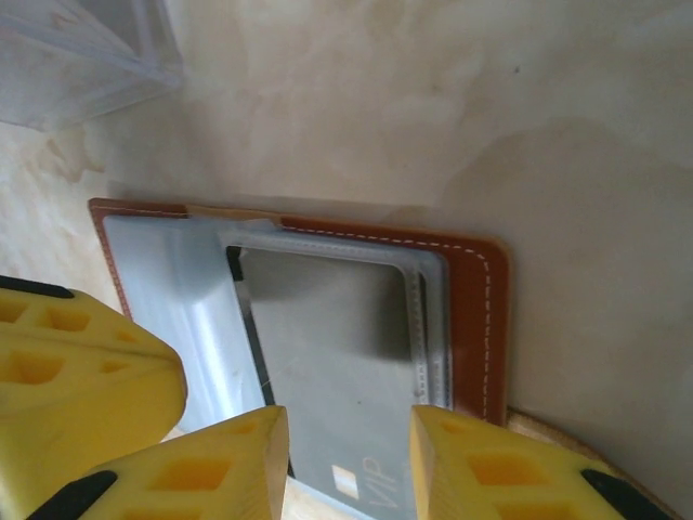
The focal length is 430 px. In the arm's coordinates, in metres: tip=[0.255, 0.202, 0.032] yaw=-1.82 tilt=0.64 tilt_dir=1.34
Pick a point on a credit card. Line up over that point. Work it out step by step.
Credit card: pixel (326, 346)
Spot straight below the gripper: (388, 384)
Error right in the picture ≈ -0.018 m
Error up in the picture ≈ 0.005 m
Picture right, in the arm's axes = (cos(yaw), sin(yaw)) = (cos(-1.82), sin(-1.82)) = (-0.247, -0.969)
Picture up, in the arm's axes = (-sin(yaw), cos(yaw)) = (0.969, -0.247)
Move = error right * picture right + error up * picture up = -0.018 * (-0.247, -0.969) + 0.005 * (0.969, -0.247) = (0.009, 0.016) m
Goal = tip + move = (0.255, 0.202) + (0.009, 0.016) = (0.264, 0.218) m
Distance to move = sqrt(0.009^2 + 0.016^2) = 0.018 m
Already lined up (within 0.02 m)? 0.018 < 0.02, so yes
